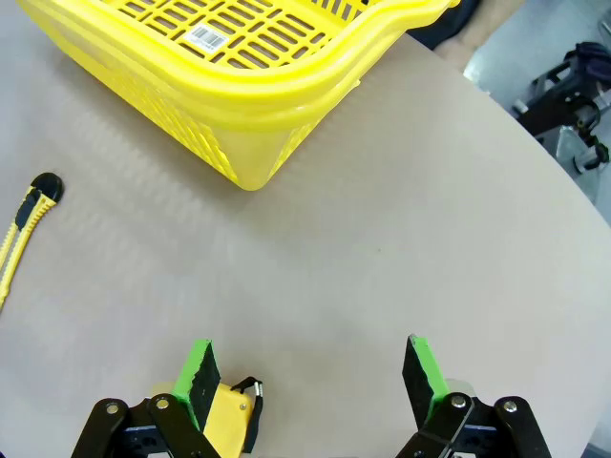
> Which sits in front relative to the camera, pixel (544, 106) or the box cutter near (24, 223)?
The box cutter near (24, 223).
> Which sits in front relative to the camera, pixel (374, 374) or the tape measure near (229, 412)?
The tape measure near (229, 412).
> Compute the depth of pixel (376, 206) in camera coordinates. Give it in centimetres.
27.4 centimetres.
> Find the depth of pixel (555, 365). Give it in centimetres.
27.1 centimetres.
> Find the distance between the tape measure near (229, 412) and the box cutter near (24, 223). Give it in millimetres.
225 millimetres.
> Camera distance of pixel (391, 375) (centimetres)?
24.9 centimetres.
